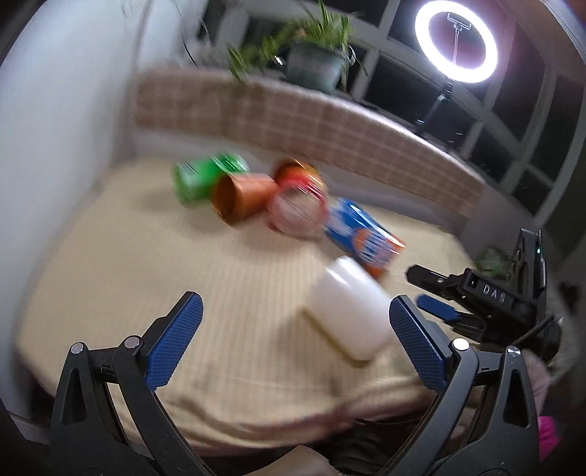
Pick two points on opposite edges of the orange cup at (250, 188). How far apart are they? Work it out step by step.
Real size ≈ 10.3 cm
Endpoints: (213, 207), (271, 178)
Size in the image = √((271 - 213)² + (207 - 178)²) = 65 px
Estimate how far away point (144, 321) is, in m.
0.18
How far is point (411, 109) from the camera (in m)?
1.05
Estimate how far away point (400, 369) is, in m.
0.22
